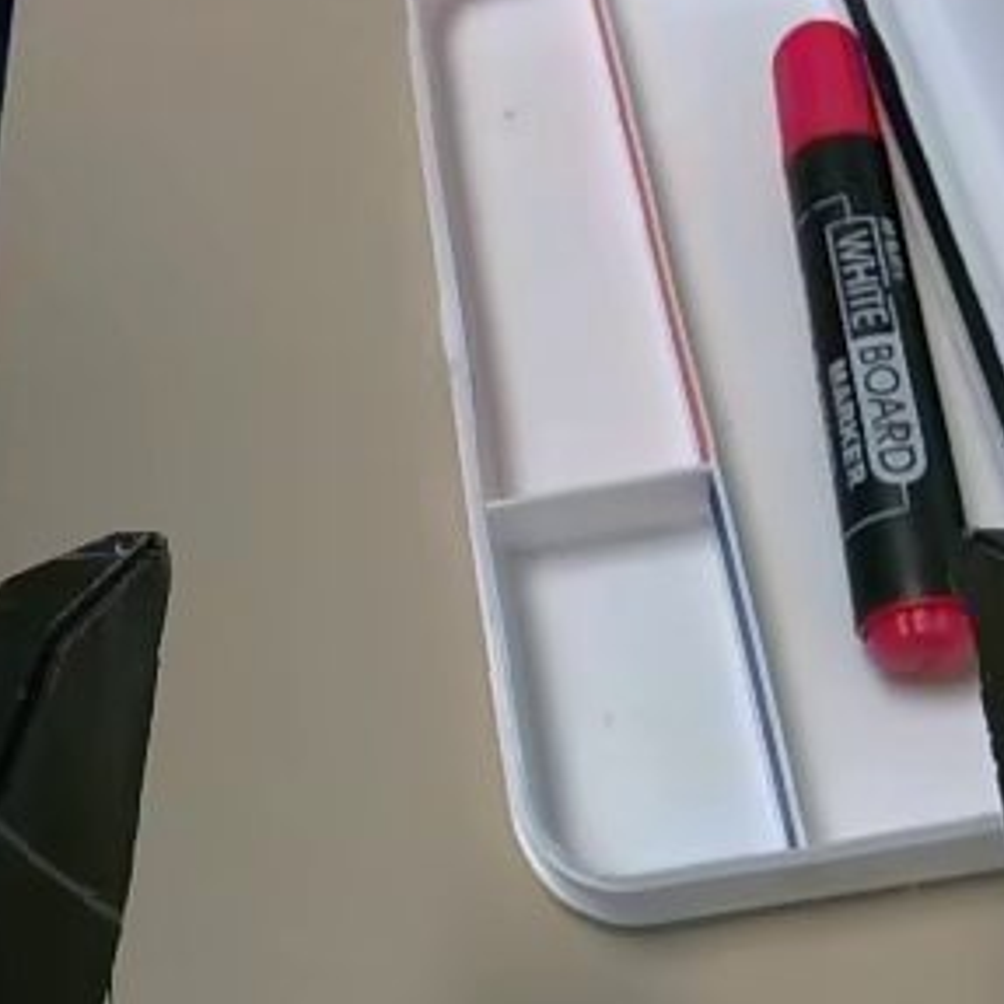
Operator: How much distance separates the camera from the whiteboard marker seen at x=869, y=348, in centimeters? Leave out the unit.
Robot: 21.4
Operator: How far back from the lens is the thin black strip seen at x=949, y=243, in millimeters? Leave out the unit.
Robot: 233
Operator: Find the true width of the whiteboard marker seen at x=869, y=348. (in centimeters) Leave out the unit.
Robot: 1.6
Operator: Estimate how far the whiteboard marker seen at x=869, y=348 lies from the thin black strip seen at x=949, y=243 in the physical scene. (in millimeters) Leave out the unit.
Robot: 34
